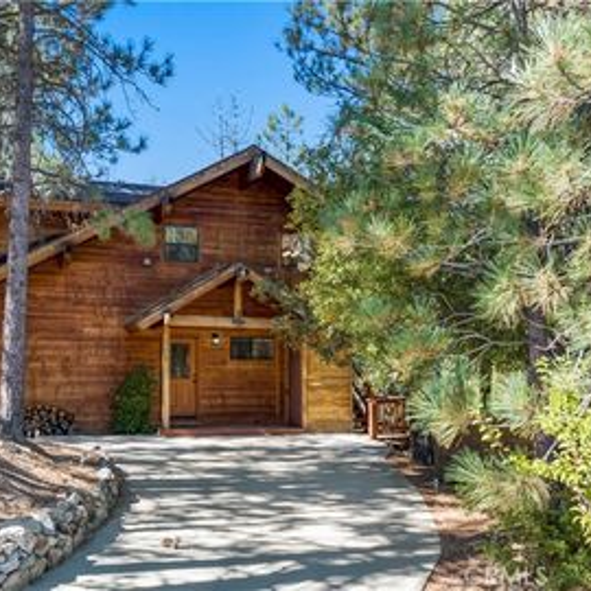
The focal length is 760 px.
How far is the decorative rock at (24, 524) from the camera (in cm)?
600.0
